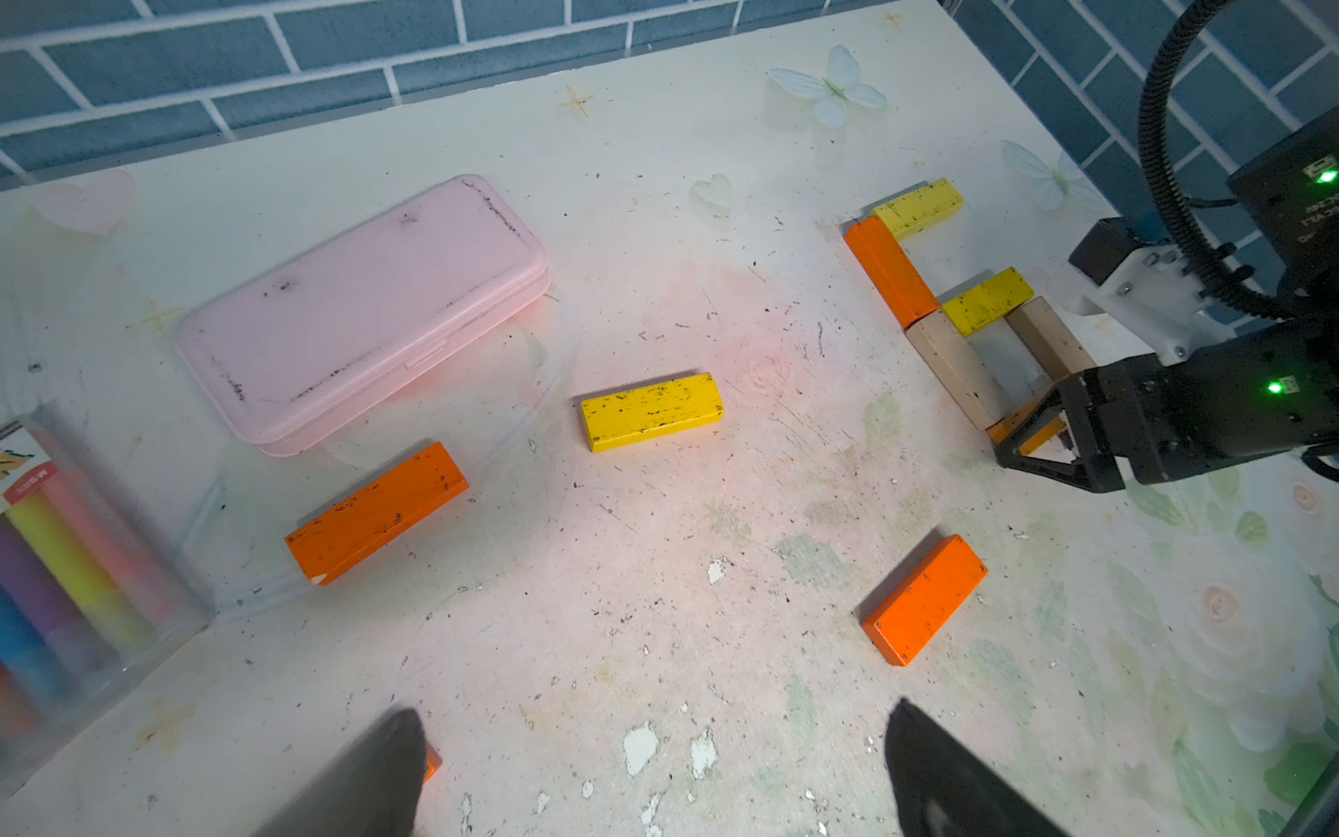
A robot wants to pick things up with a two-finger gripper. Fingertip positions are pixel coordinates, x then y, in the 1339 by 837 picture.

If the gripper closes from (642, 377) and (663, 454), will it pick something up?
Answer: Yes

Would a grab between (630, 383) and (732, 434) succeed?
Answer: No

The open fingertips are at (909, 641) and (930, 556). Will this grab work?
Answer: No

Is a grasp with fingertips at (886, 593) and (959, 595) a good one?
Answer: No

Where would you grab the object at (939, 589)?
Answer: [[892, 561], [948, 635]]

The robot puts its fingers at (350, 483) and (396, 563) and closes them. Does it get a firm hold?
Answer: Yes

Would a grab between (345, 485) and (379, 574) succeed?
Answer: Yes

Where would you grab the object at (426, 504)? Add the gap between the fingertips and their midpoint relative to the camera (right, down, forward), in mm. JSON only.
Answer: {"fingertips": [[362, 475], [411, 552]], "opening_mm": 52, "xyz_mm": [-151, 36, 264]}

